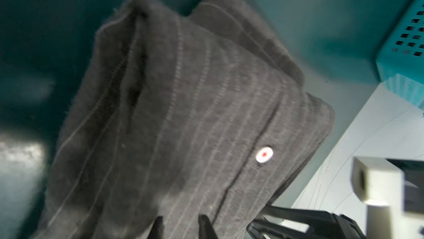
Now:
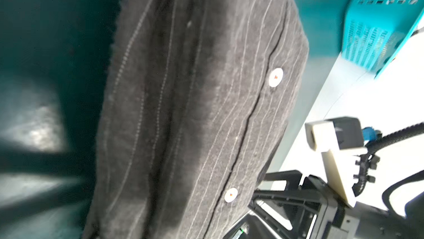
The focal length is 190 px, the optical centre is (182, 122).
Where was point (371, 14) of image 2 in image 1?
[406, 67]
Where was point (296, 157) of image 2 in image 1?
[318, 189]
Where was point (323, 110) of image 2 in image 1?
[355, 143]
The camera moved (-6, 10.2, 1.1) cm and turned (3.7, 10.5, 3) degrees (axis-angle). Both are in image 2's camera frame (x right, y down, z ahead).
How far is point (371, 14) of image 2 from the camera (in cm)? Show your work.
Same point in image 1: (406, 67)
Lens distortion: small, but non-square pixels can throw off triangulation
Depth ~ 33.1 cm
